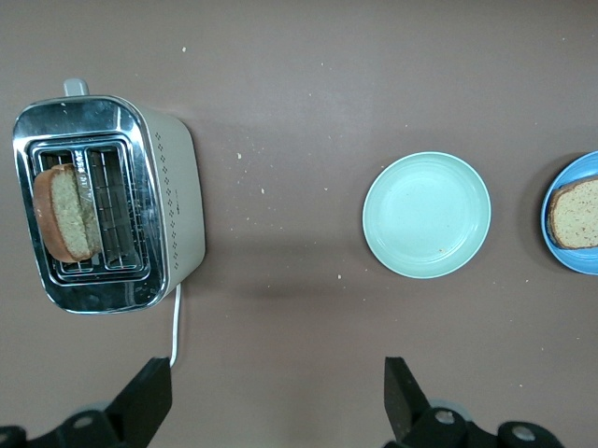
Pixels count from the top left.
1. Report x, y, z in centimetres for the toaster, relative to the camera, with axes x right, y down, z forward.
(-18.5, -8.5, 39.2)
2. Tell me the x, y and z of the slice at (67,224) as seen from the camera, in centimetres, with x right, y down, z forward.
(-24.5, -0.4, 37.6)
